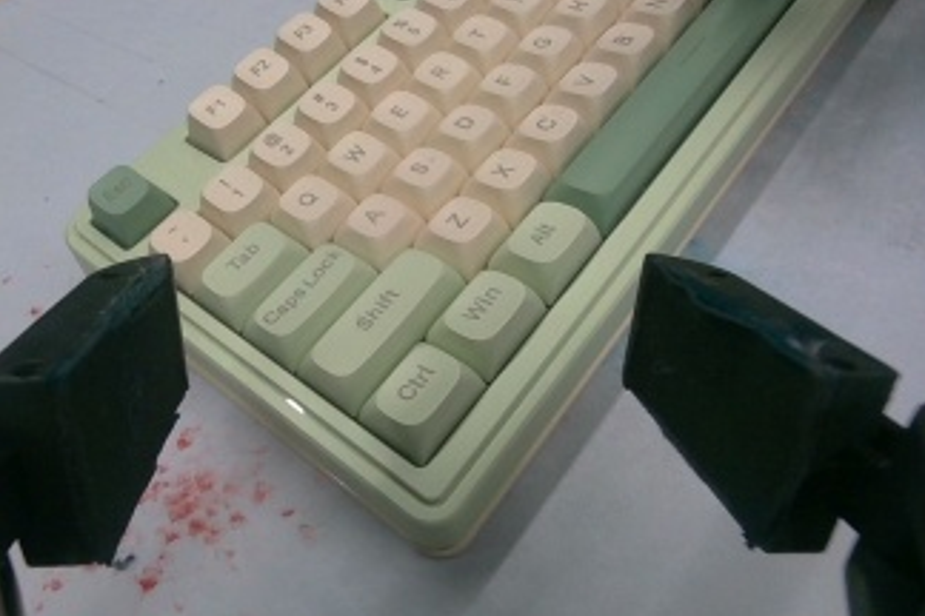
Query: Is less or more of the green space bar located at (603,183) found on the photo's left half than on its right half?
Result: Less.
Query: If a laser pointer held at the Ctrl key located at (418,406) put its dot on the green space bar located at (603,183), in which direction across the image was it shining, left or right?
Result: Right.
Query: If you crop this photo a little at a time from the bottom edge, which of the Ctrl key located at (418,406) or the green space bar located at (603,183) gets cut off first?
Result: The Ctrl key.
